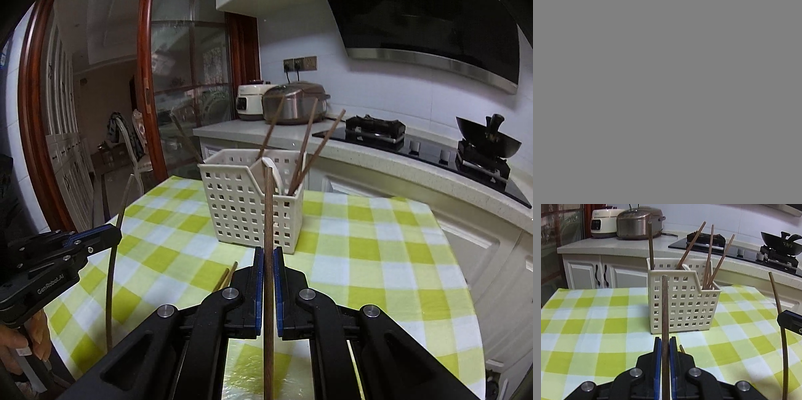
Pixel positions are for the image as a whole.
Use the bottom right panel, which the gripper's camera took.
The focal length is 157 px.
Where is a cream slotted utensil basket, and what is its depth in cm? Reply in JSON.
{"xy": [681, 301], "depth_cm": 30.6}
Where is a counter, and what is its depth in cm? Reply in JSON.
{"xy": [615, 244], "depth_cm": 78.4}
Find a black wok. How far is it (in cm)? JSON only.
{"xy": [783, 242], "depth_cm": 60.0}
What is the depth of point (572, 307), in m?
0.411
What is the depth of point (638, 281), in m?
0.791
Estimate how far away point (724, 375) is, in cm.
25.1
